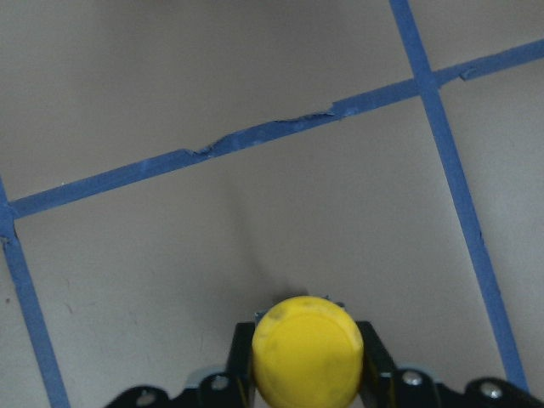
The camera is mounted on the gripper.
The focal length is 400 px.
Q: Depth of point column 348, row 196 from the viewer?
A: I'd say 21.2 centimetres.
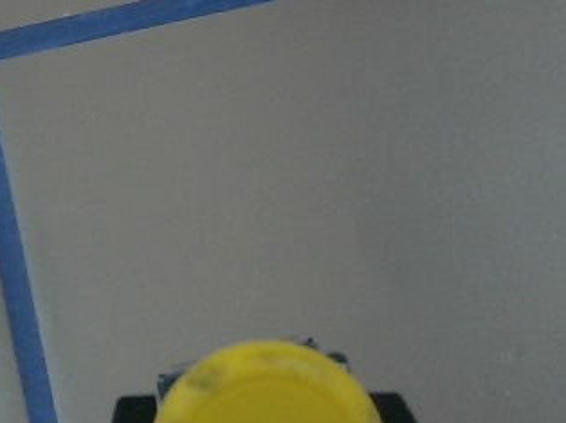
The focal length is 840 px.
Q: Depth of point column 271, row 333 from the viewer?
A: I'd say 30.0 centimetres.
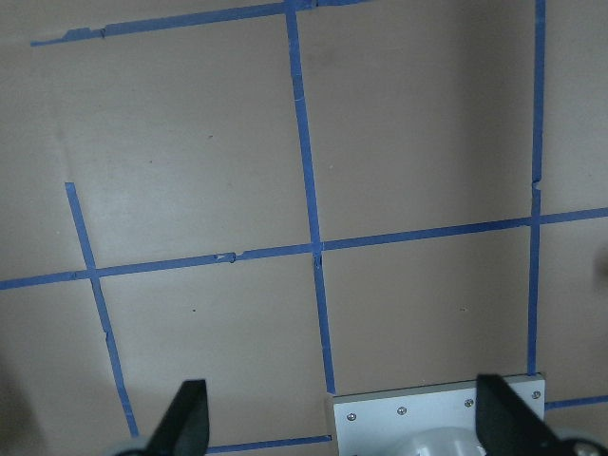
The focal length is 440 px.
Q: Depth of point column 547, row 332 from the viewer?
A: I'd say 51.5 centimetres.
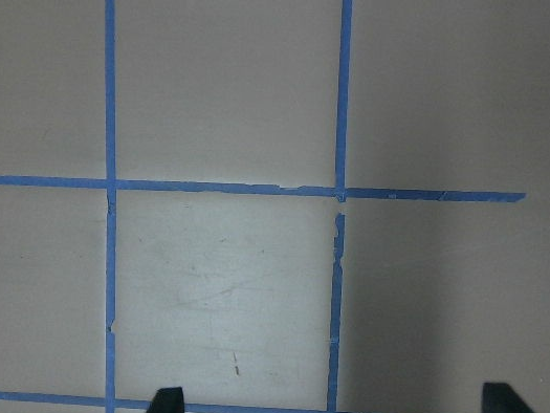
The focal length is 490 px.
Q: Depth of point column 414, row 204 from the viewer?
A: I'd say 49.1 centimetres.
